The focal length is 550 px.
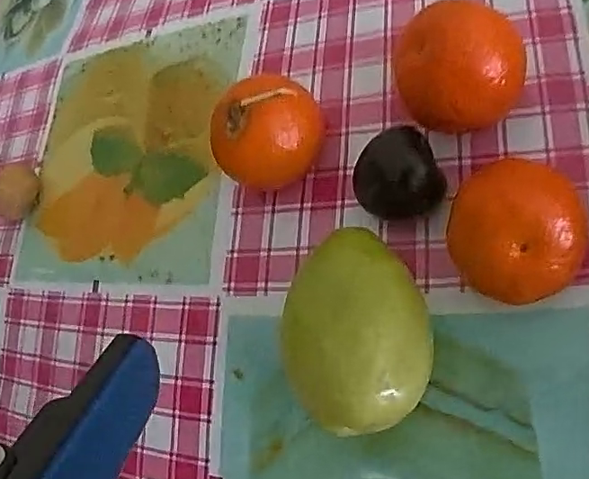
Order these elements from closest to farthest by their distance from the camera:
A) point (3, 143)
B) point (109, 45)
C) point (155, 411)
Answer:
1. point (155, 411)
2. point (109, 45)
3. point (3, 143)

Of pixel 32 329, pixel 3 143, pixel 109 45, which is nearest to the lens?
pixel 32 329

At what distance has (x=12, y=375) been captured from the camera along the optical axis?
0.22 m

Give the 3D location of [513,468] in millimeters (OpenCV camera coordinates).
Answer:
(56, 63, 130)

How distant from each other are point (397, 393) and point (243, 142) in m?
0.08

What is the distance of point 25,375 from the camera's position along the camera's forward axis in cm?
21.6

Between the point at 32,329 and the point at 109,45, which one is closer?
the point at 32,329

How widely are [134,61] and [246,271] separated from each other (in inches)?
4.86

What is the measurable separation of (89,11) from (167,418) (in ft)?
0.72

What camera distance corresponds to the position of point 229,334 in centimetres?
17.8

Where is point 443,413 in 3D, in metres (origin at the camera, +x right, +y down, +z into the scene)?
(0.039, 0.049, 0.143)

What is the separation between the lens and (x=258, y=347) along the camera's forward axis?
173mm

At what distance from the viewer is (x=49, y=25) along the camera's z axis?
29.1cm

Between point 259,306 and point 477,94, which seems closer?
point 477,94

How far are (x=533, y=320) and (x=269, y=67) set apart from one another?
0.437 feet

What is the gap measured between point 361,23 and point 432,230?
0.09 metres

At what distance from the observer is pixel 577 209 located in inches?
4.73

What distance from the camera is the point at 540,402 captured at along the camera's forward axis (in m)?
0.13

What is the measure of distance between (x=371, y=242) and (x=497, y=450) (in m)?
0.07

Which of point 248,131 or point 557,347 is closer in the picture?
point 557,347

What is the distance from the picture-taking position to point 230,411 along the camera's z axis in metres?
0.17

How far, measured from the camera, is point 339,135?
0.18 metres

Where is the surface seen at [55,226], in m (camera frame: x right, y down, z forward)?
(-0.108, -0.004, 0.232)
